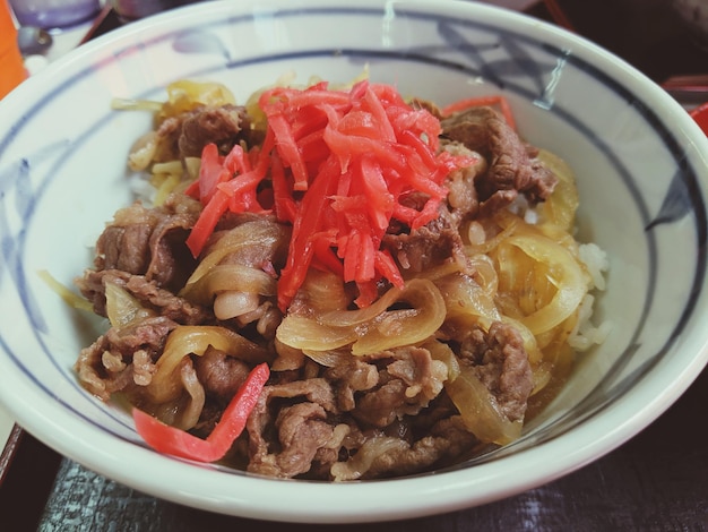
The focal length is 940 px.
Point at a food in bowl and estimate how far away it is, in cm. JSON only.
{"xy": [338, 281], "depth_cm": 23.1}
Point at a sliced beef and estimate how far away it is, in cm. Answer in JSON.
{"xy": [143, 295], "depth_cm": 23.1}
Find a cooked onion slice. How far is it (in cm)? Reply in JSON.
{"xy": [371, 322], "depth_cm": 22.7}
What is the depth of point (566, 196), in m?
0.275
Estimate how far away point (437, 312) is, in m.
0.227
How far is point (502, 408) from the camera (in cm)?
21.7
